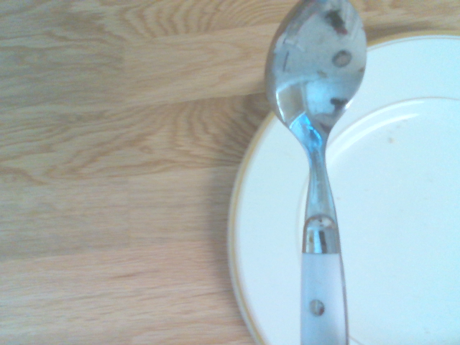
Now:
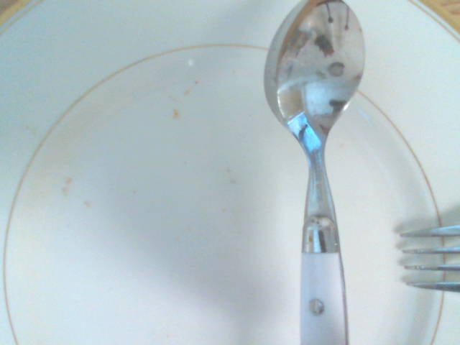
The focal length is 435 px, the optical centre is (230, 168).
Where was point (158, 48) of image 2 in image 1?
[383, 99]
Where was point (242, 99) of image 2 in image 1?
[434, 127]
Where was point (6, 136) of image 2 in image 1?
[296, 159]
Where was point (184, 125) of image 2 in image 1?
[398, 145]
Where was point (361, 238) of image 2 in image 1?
out of view
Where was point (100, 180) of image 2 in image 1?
[349, 183]
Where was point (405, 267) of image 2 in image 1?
out of view
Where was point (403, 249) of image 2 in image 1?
out of view
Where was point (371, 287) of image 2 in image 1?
out of view
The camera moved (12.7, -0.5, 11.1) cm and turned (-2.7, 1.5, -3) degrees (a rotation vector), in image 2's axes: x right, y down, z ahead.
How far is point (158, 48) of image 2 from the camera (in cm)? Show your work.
In image 1: (383, 99)
Lens distortion: small
Corrected for the turn = (383, 99) rotated by (2.7, -1.5, 3) degrees = (375, 86)
Parallax in x = 375 - 158 = 217 px
Pixels from centre = 375 - 230 = 145 px
Depth = (focal length · move right - pixels from centre · move ahead) / parallax = (435 · 12.7 - 145 · 11.1) / 217 = (5524.5 - 1609.5) / 217 = 3915 / 217 = 18.0 cm
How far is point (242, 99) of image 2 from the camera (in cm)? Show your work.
In image 1: (434, 127)
Lens distortion: small
Corrected for the turn = (434, 127) rotated by (2.7, -1.5, 3) degrees = (424, 117)
Parallax in x = 424 - 242 = 182 px
Pixels from centre = 424 - 230 = 194 px
Depth = (focal length · move right - pixels from centre · move ahead) / parallax = (435 · 12.7 - 194 · 11.1) / 182 = (5524.5 - 2153.4) / 182 = 3371.1 / 182 = 18.5 cm
